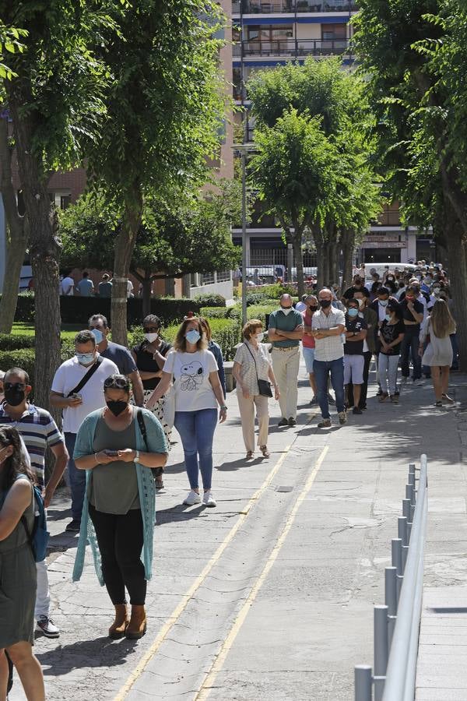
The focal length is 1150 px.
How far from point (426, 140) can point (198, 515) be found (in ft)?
40.3

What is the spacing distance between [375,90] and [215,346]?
11.4 m

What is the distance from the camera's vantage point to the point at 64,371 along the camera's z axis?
31.9 feet

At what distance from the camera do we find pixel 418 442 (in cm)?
1455

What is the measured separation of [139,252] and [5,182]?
1152 centimetres

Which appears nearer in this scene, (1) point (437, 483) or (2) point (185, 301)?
(1) point (437, 483)

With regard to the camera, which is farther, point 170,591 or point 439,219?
point 439,219

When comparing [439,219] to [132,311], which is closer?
[439,219]

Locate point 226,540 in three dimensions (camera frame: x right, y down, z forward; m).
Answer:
(-0.06, 1.61, 9.80)

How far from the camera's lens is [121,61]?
16.9 meters

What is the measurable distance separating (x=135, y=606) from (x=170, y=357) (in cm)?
411

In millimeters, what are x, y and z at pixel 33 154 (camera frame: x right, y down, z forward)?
(-2085, -2044, 12055)

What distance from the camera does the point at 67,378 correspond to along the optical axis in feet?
31.8

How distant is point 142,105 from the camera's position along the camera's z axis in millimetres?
17422

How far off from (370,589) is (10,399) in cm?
291

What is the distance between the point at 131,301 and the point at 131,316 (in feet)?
1.96

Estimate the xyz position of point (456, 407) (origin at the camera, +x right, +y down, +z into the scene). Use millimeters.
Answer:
(3408, 874, 17641)

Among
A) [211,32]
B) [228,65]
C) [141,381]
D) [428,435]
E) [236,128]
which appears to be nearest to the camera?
[141,381]

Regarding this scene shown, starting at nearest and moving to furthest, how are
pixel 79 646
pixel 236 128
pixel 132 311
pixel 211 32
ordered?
pixel 79 646 → pixel 211 32 → pixel 132 311 → pixel 236 128

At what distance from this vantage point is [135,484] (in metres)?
7.25

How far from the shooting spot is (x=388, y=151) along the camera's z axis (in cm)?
2414

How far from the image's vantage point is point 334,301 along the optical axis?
18516mm

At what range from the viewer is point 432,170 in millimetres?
22047
